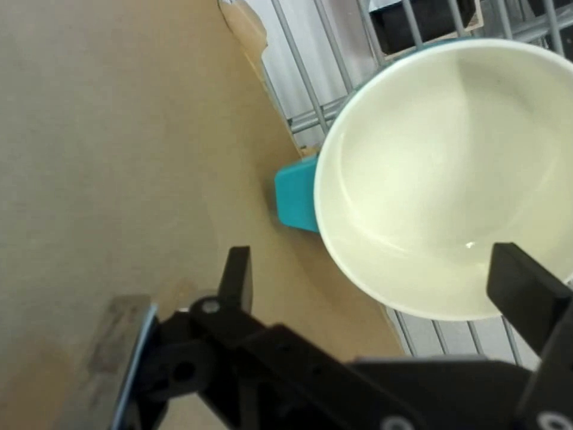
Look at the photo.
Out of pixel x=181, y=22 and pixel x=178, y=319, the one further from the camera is pixel x=181, y=22.
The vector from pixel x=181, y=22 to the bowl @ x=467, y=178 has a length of 6.0 inches.
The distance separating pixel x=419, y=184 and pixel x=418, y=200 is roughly 0.3 inches.
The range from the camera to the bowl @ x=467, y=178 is 8.5 inches.
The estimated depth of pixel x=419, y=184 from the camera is 8.8 inches.
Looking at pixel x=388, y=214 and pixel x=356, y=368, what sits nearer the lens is pixel x=356, y=368.
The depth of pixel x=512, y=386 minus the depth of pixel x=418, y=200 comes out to -5.4 inches.
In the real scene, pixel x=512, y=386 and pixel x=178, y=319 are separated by 3.2 inches, point to point.
